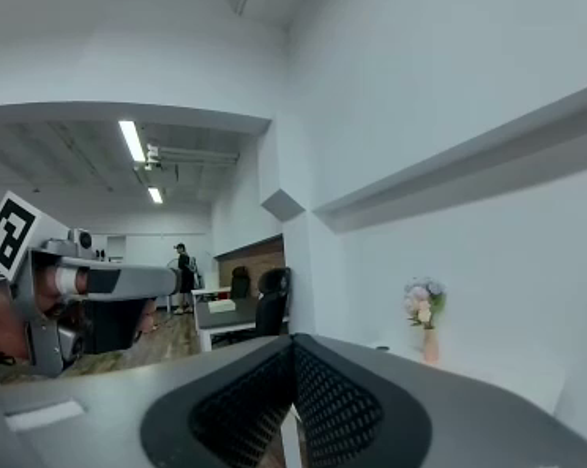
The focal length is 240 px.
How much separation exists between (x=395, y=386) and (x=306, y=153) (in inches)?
59.53

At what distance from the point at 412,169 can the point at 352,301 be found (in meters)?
0.853

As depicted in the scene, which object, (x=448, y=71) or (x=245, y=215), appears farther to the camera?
(x=245, y=215)

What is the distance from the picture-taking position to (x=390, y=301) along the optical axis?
42.31 inches

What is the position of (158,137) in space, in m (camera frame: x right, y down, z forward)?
(-2.107, -1.477, 3.242)

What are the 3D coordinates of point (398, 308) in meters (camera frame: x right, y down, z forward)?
(0.487, 0.350, 1.031)

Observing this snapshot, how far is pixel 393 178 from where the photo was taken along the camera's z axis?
89.4 centimetres

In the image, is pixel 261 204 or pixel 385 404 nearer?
pixel 385 404

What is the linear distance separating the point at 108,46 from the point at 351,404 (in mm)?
2225

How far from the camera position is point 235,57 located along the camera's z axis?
4.990 feet

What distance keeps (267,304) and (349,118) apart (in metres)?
1.129

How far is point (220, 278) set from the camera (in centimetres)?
566.6

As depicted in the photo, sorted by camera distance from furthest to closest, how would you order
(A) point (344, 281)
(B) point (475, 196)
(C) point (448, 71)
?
(A) point (344, 281) > (B) point (475, 196) > (C) point (448, 71)

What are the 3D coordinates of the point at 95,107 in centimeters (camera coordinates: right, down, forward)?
(-131.6, -81.6, 118.1)

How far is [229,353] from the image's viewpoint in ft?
0.314

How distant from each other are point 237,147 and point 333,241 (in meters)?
2.989

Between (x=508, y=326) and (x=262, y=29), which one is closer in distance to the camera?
(x=508, y=326)

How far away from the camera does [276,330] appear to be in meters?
1.591

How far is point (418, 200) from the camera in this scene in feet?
2.982

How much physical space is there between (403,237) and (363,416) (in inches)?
41.18

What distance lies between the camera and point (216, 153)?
3678mm

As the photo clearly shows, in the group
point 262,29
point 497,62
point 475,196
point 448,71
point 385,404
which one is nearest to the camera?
point 385,404

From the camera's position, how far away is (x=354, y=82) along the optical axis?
1002mm
